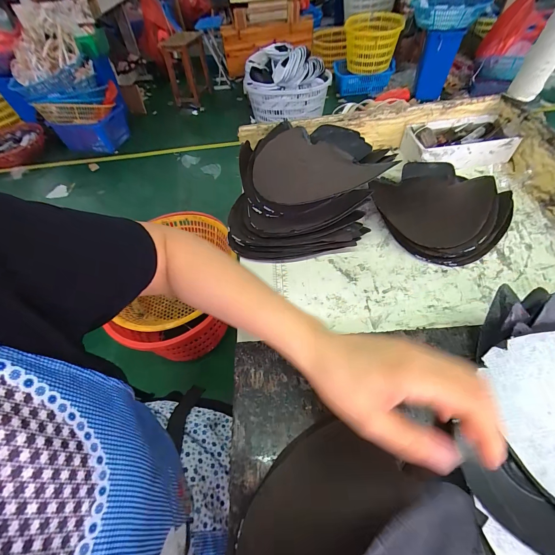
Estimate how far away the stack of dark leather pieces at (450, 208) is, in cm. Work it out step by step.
Opposite edges: (371, 197), (513, 197)
Physical size ~ 23.9 cm
Size in the image = 513 - 371 = 142 px
Focal length ~ 280 px
Distance = focal length * physical size / size in the image = 280 * 23.9 / 142 = 47.1 cm
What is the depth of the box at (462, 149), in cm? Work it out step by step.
Opposite edges: (399, 152), (522, 137)
Physical size ~ 24.3 cm
Size in the image = sqrt((522 - 399)**2 + (152 - 137)**2) = 124 px
Distance = focal length * physical size / size in the image = 280 * 24.3 / 124 = 54.9 cm
